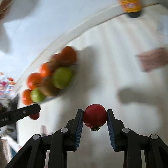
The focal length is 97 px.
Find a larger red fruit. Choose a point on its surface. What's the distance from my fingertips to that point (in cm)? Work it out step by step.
Where the fingertips would meet: pixel (95, 114), depth ~ 12.9 cm
Larger red fruit: pixel (95, 117), depth ~ 10.5 cm
Ahead = object depth - fingertip depth = 10.5 - 12.9 = -2.4 cm
Right of the fingertips ~ 0.0 cm
Down from the fingertips ~ -0.3 cm
Straight-line distance = sqrt(ahead**2 + right**2 + down**2) = sqrt((-2.4)**2 + 0.0**2 + (-0.3)**2) = 2.4 cm
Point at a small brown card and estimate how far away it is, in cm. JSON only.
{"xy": [155, 60], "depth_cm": 16.5}
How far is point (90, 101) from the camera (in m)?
0.220
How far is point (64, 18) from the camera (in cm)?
26.9
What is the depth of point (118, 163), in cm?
14.1
